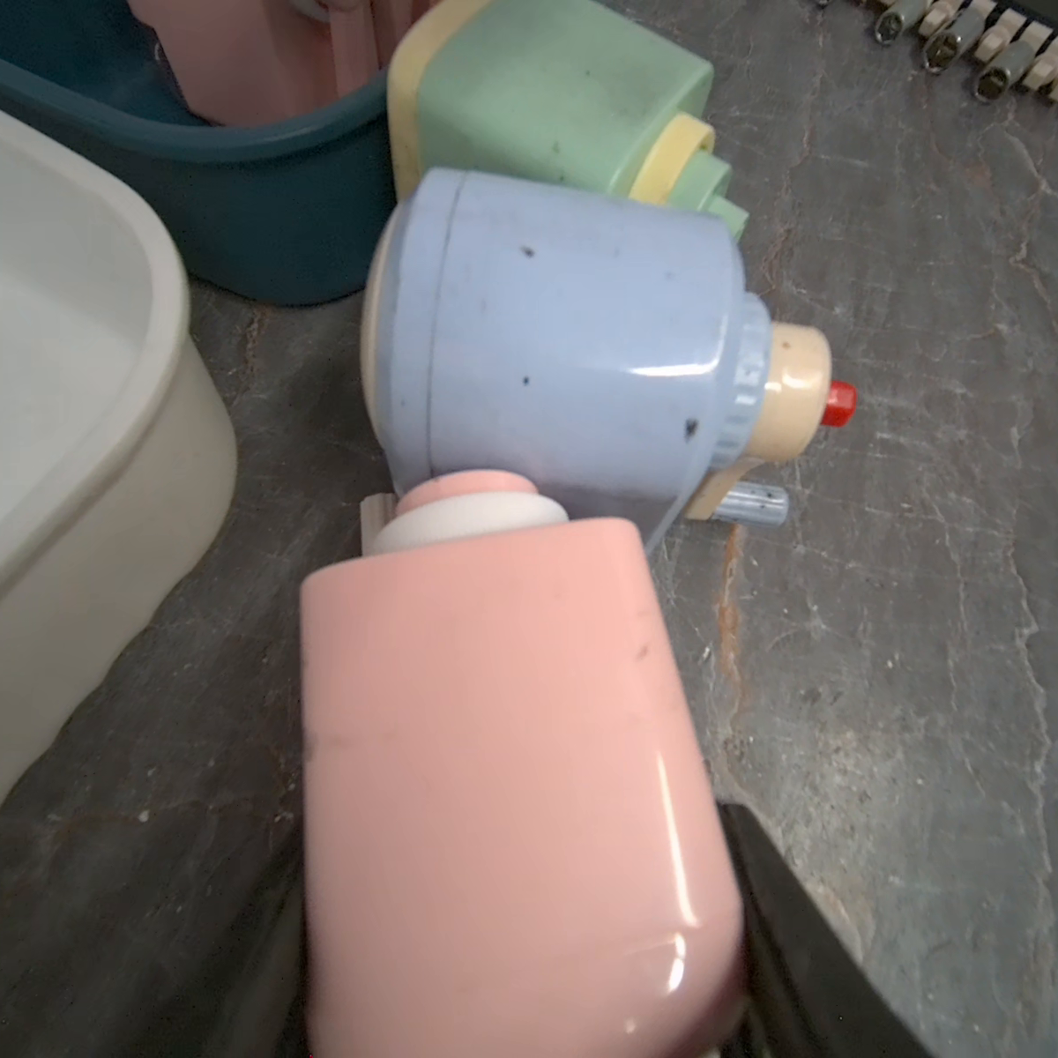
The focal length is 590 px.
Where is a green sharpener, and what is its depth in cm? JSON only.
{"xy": [561, 99], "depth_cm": 12.5}
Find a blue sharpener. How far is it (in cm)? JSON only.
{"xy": [561, 337], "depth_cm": 9.2}
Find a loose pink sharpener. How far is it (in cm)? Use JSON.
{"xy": [508, 733], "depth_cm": 6.6}
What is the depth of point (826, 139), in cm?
24.8
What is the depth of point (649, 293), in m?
0.093
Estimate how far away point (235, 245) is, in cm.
16.3
